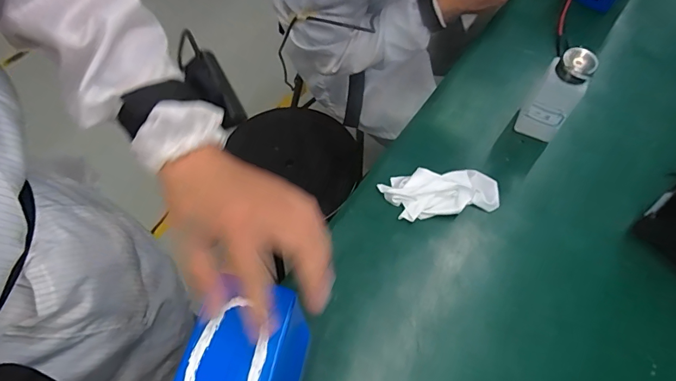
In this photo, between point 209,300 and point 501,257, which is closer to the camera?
point 209,300

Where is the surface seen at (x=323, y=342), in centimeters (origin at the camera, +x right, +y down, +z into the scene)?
(-1.7, 17.0, 45.9)

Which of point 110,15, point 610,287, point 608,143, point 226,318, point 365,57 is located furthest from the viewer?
point 365,57

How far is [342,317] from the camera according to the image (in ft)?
1.530

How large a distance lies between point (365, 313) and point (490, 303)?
0.530ft

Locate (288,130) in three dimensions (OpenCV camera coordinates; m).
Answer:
(-0.117, -0.141, 0.961)

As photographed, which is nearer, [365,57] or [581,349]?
[581,349]

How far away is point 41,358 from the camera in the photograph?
1.151 feet

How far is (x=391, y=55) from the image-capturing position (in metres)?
0.711

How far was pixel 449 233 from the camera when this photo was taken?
53.0 cm

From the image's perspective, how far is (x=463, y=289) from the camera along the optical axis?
50.8cm

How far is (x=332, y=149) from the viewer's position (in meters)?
0.952

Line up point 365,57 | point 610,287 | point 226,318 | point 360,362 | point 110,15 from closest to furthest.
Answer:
point 110,15 → point 226,318 → point 360,362 → point 610,287 → point 365,57

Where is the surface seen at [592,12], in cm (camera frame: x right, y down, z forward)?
(42.3, -29.6, 68.2)

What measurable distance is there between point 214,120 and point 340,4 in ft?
1.165

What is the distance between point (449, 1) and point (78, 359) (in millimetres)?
685

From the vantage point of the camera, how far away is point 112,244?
41.4 centimetres

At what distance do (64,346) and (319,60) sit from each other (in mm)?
532

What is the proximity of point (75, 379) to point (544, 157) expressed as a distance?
0.618 meters

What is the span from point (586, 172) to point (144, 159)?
0.563 meters

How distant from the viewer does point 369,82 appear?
2.759 ft

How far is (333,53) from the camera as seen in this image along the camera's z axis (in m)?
0.668

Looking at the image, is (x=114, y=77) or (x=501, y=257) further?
(x=501, y=257)
